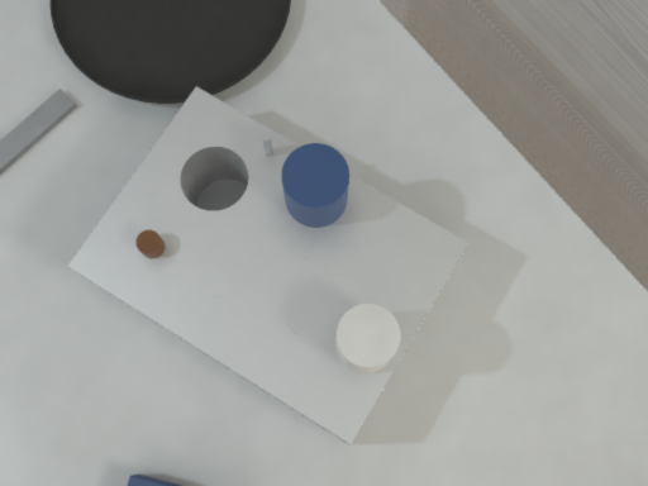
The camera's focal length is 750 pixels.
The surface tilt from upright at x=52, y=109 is 90°.
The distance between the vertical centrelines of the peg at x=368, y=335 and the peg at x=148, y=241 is 150 mm.
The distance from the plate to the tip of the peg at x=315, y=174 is 44 mm.
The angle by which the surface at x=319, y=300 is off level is 0°.
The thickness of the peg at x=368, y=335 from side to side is 37 mm.
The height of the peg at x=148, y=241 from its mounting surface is 14 mm.
